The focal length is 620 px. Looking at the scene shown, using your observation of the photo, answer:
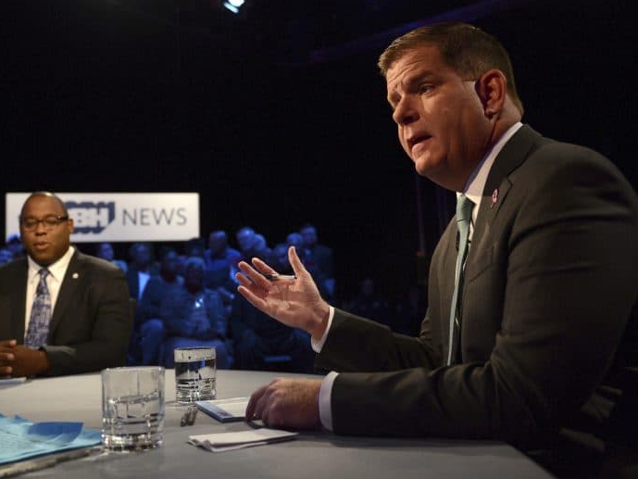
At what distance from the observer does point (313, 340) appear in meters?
1.43

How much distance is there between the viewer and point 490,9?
6.46 m

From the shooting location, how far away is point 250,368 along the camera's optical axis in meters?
4.89

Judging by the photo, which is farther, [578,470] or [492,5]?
[492,5]

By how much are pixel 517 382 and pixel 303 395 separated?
0.34 m

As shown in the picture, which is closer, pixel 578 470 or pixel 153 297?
pixel 578 470

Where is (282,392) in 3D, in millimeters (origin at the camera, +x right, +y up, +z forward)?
(-64, -266, 1087)

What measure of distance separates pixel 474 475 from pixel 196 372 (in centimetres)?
80

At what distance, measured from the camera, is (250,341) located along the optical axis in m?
4.93

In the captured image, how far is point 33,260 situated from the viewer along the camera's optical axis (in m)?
2.73

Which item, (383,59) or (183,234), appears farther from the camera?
(183,234)

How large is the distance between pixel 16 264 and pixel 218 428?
2.03 m

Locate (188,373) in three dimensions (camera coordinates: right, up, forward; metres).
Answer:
(-0.30, -0.31, 1.43)

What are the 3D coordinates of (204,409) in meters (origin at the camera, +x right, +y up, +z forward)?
(-0.23, -0.34, 1.25)

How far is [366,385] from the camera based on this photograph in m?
1.03

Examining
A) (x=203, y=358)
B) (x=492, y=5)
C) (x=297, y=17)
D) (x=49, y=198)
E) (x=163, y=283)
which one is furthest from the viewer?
(x=297, y=17)

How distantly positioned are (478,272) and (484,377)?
26 centimetres

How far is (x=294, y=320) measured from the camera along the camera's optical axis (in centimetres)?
141

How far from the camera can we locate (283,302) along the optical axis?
143 cm

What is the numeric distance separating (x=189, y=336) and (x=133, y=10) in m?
4.03

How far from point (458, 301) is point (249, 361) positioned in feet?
12.5

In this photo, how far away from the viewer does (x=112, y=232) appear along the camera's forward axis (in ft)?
27.1

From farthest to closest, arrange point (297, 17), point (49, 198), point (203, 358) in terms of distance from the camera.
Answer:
point (297, 17), point (49, 198), point (203, 358)
